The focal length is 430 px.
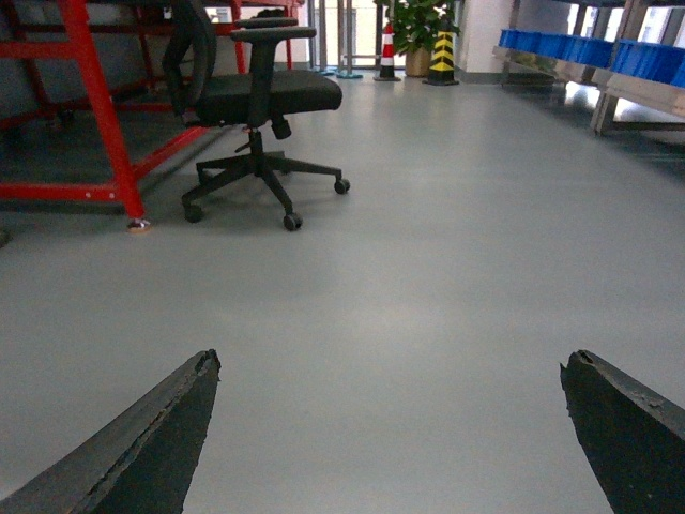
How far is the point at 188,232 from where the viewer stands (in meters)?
1.456

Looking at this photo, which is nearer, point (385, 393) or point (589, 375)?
point (589, 375)

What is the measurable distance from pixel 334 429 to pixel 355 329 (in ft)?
0.925

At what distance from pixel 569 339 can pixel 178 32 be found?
1389 millimetres

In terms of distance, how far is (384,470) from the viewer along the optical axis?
2.356 feet

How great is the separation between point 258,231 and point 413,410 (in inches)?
34.28

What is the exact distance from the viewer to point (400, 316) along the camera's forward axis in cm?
106.3

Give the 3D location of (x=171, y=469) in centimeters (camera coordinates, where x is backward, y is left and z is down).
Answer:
(-8.2, 3.4, 3.9)

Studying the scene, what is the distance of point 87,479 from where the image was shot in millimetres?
65

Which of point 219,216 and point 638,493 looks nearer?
point 638,493

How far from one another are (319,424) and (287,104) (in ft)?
3.280

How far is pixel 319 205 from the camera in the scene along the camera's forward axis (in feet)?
5.423

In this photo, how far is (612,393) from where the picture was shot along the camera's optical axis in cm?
8.1

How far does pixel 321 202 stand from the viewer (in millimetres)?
1674

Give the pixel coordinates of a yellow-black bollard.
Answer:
[441,49]

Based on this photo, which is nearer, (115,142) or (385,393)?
(385,393)

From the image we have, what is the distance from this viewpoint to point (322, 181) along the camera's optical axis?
187.7 cm

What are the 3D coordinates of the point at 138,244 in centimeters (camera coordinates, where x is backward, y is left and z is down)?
(-138.8, 68.7, -7.5)
